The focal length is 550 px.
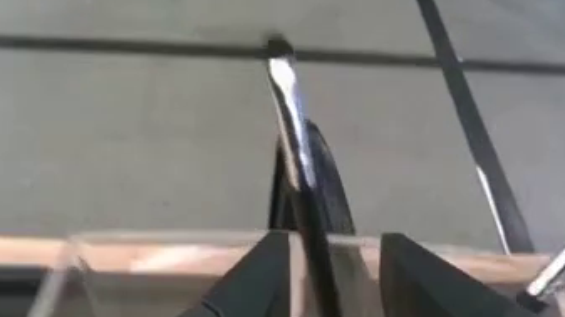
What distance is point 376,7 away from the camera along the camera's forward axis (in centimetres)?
204.0

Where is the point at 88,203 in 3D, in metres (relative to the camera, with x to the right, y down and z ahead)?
(-0.462, 0.107, 1.293)

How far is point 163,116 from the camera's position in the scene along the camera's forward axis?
152.6 centimetres

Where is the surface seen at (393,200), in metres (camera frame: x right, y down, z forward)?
(0.280, 0.106, 1.377)

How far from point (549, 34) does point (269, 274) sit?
221.5 cm

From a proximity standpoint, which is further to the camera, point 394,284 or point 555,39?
point 555,39

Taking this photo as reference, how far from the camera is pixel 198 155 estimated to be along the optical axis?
143.3 cm

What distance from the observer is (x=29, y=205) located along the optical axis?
1.27m

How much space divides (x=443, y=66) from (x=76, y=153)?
3.859 feet

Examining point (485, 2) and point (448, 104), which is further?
point (485, 2)

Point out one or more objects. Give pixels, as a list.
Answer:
- makeup brush (297, 170)

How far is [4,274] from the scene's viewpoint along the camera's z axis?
0.20 metres

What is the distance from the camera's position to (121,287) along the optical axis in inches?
7.74

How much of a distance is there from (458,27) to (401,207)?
0.93 m

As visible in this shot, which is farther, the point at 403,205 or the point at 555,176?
the point at 555,176

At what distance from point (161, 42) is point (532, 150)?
1182mm

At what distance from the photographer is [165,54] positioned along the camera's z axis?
1728 mm

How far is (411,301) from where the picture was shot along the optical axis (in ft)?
0.28
